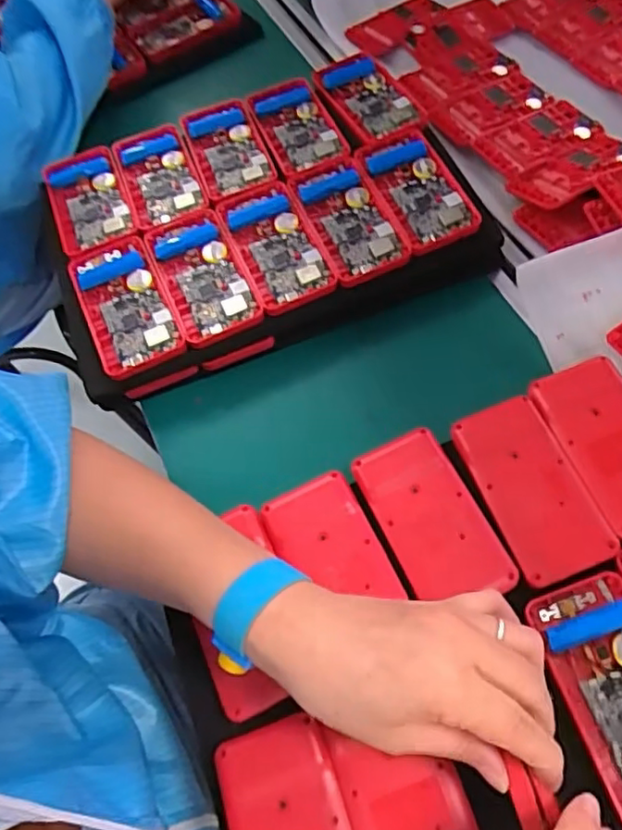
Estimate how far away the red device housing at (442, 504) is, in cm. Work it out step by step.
Edges: (412, 431), (502, 592)
Real span ≈ 11.9 cm
Span in the image = √((502 − 412)² + (592 − 431)²) = 184 px
Focal length ≈ 620 px
Depth = focal length × real span ÷ span in the image = 620 × 11.9 ÷ 184 = 40.1 cm
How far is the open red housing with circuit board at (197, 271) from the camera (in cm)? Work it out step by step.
Edges: (182, 221), (229, 337)
Real span ≈ 9.9 cm
Span in the image = √((229 − 182)² + (337 − 221)²) = 125 px
Depth = focal length × real span ÷ span in the image = 620 × 9.9 ÷ 125 = 49.1 cm
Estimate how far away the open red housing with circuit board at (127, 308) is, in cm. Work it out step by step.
Edges: (104, 249), (148, 370)
Real span ≈ 10.0 cm
Span in the image = √((148 − 104)² + (370 − 249)²) = 129 px
Depth = focal length × real span ÷ span in the image = 620 × 10.0 ÷ 129 = 48.1 cm
